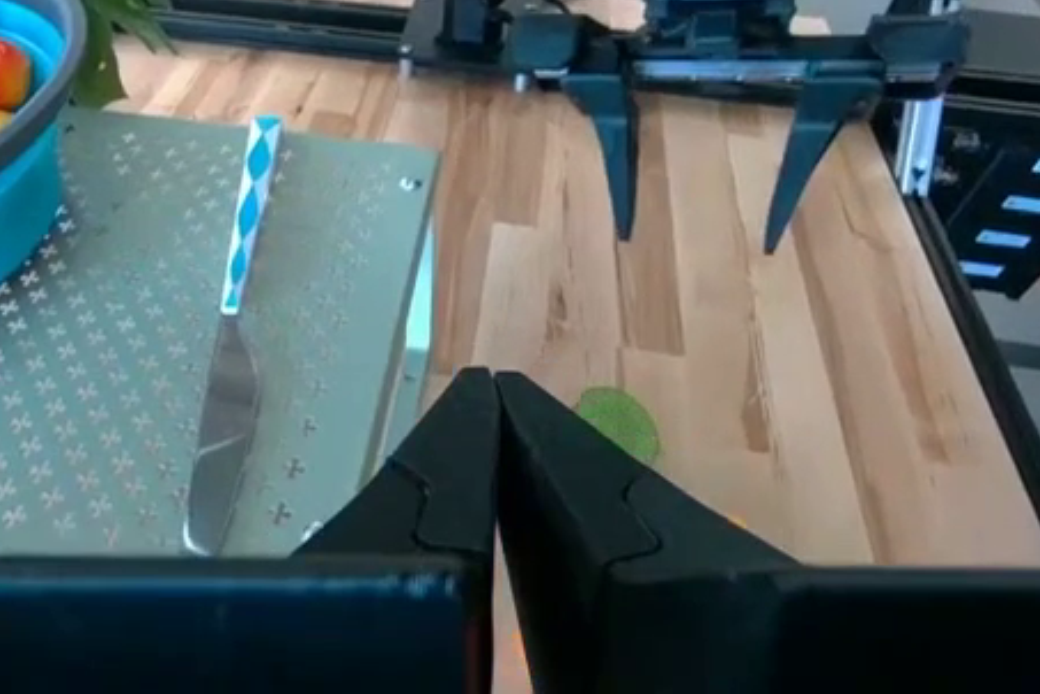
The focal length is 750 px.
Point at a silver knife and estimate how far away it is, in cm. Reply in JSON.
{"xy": [235, 387], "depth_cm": 25.8}
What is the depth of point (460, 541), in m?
0.06
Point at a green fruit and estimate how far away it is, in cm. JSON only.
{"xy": [611, 410], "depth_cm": 40.1}
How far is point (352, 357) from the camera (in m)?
0.27
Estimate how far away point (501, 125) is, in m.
0.63
